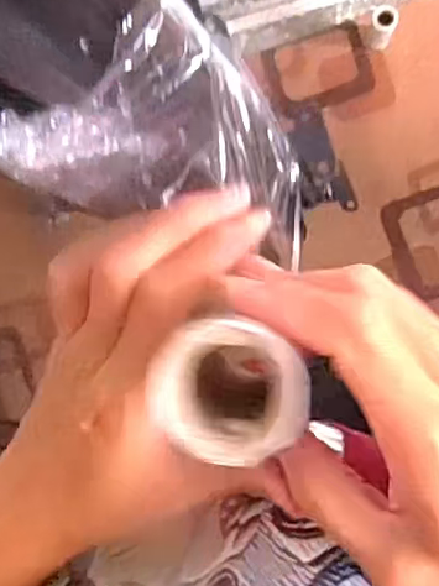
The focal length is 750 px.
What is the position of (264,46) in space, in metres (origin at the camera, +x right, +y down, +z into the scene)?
(0.078, -0.430, 1.293)

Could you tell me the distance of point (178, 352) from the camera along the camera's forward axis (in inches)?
7.26

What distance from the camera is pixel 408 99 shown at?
126.5 centimetres

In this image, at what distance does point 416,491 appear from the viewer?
0.603ft

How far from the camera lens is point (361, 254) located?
1246mm

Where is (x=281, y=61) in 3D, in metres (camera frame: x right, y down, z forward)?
(0.107, -0.400, 1.280)

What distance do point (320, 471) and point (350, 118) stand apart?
1.12m

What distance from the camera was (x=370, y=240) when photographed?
4.101ft

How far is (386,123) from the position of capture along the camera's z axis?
125.8 centimetres

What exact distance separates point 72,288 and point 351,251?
1.05 m

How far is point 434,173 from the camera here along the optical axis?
4.067ft

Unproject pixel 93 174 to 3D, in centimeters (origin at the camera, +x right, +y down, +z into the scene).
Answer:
(-3.4, -3.2, 20.6)

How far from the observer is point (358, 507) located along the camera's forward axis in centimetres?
20.7

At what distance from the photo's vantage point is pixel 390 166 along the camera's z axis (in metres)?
1.25
